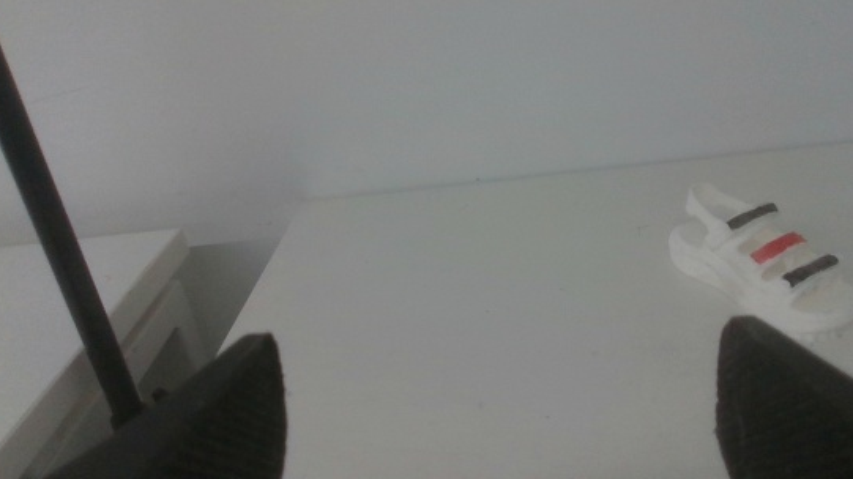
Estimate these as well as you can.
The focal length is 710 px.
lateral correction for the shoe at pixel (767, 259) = right
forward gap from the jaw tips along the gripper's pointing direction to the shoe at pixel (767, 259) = 27 cm
